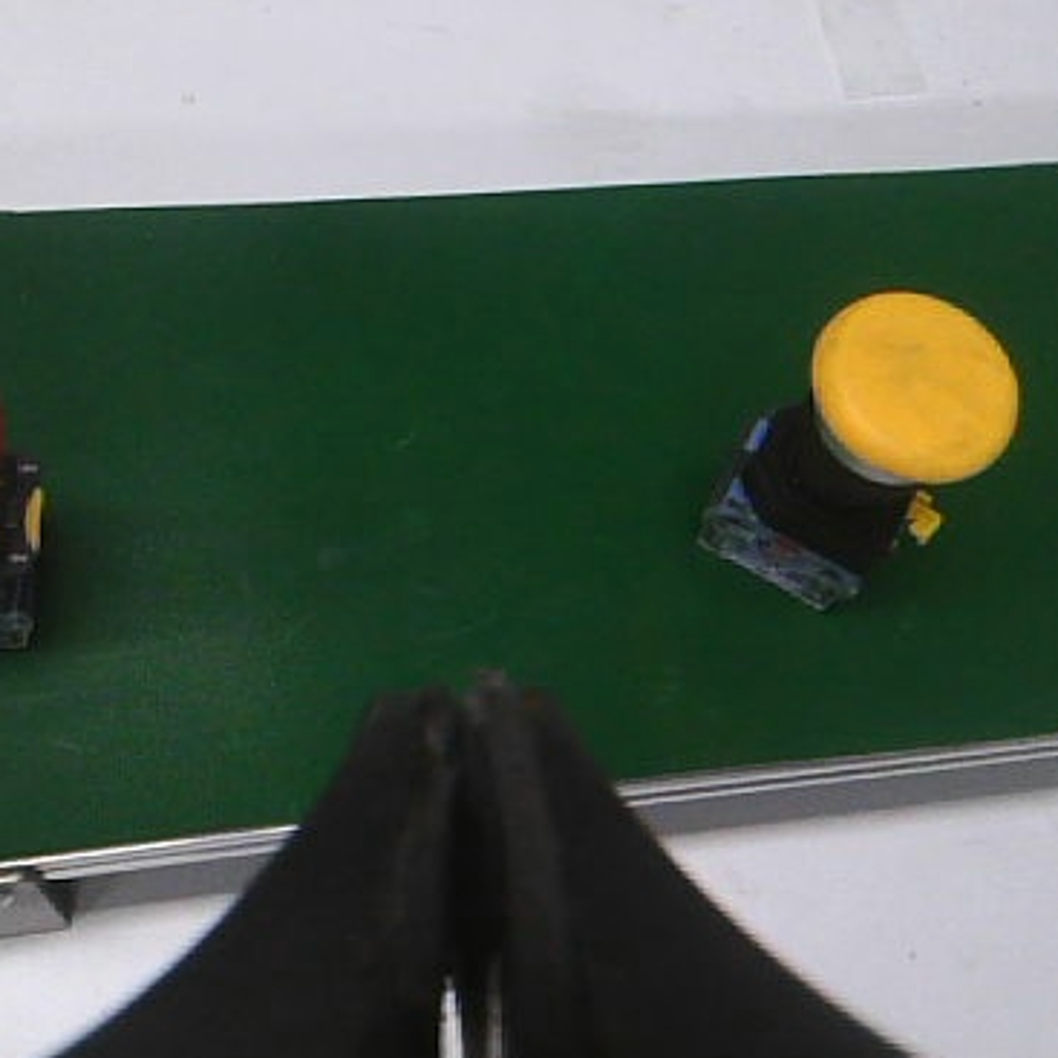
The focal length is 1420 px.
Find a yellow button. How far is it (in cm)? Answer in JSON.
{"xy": [912, 381], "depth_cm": 25.3}
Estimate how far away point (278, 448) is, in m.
0.317
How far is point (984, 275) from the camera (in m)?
0.361
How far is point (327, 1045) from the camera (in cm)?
6.3
